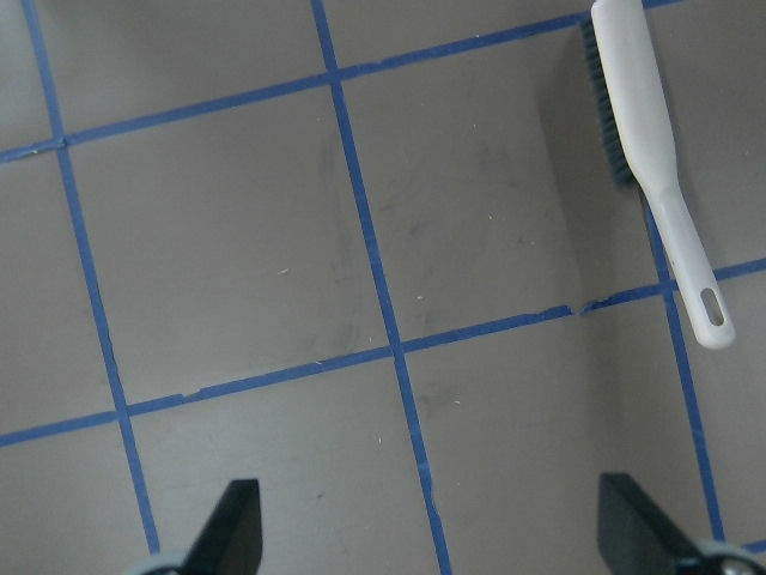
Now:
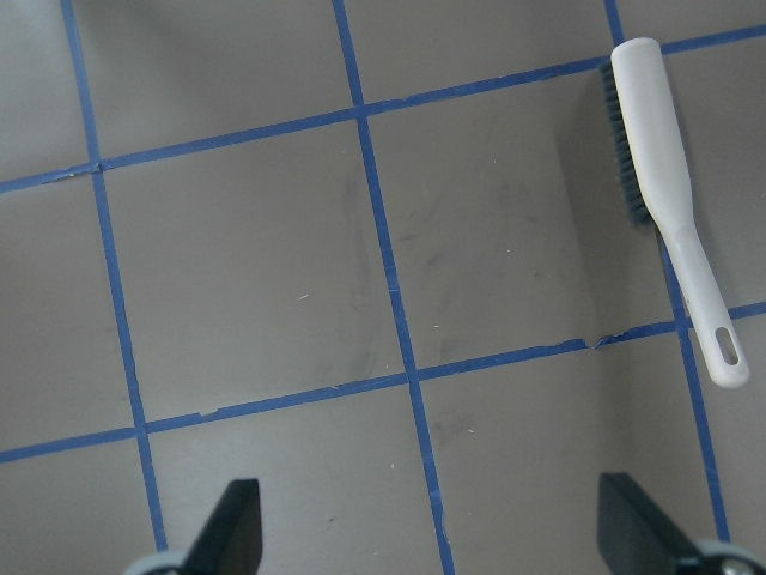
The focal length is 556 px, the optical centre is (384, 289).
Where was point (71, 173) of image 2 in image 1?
[34, 149]
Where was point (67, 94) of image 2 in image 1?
[25, 67]
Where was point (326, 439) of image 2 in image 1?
[311, 414]
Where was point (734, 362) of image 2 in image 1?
[719, 323]
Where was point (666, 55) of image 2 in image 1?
[647, 9]
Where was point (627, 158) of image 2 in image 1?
[609, 118]
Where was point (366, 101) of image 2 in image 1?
[340, 65]
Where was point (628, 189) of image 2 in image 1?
[611, 151]
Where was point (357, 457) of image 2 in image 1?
[343, 431]
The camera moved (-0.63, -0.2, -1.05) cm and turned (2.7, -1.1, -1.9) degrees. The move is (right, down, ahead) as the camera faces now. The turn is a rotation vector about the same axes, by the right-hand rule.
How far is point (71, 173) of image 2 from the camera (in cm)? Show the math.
Same point in image 1: (34, 149)
Lens distortion: small
Corrected for the turn = (34, 149) rotated by (-2.7, 1.1, 1.9) degrees = (57, 167)
Parallax in x = 57 - 71 = -14 px
Pixels from centre = 57 - 384 = -327 px
Depth = (focal length * move right - pixels from centre * move ahead) / parallax = (556 * (-0.63) - (-327) * (-1.05)) / (-14) = (-350.28 - 343.35) / (-14) = -693.63 / (-14) = 49.5 cm
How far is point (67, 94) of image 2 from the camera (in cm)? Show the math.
Same point in image 1: (25, 67)
Lens distortion: small
Corrected for the turn = (25, 67) rotated by (-2.7, 1.1, 1.9) degrees = (53, 88)
Parallax in x = 53 - 67 = -14 px
Pixels from centre = 53 - 384 = -331 px
Depth = (focal length * move right - pixels from centre * move ahead) / parallax = (556 * (-0.63) - (-331) * (-1.05)) / (-14) = (-350.28 - 347.55) / (-14) = -697.83 / (-14) = 49.8 cm
